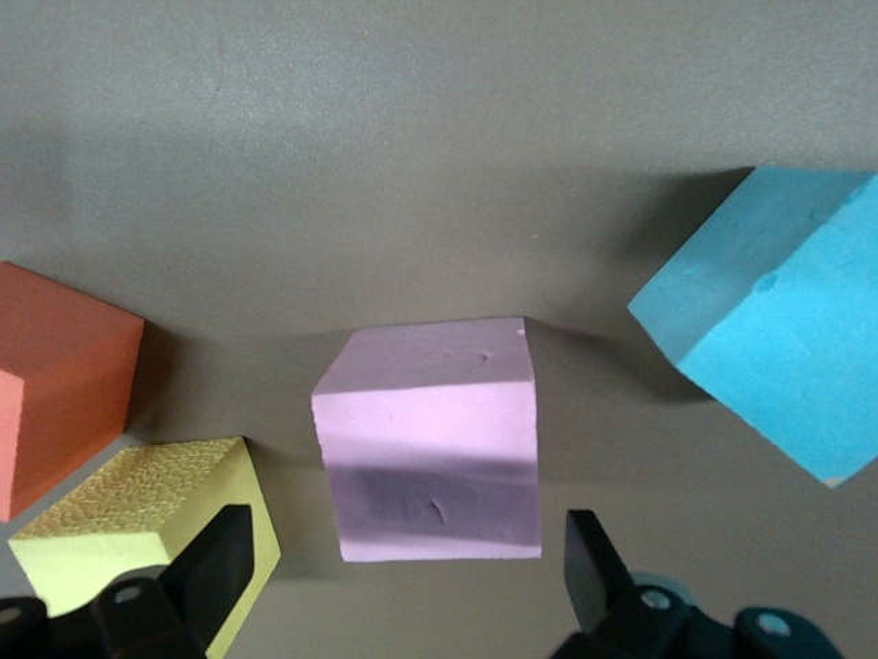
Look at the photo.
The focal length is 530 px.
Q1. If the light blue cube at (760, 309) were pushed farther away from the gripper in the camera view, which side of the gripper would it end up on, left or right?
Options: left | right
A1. right

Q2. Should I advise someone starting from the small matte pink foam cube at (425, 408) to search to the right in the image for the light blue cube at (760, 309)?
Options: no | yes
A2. yes

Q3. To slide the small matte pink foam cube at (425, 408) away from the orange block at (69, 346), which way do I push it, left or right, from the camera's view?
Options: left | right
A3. right

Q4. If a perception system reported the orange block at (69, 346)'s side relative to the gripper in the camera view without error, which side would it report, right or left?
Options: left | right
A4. left

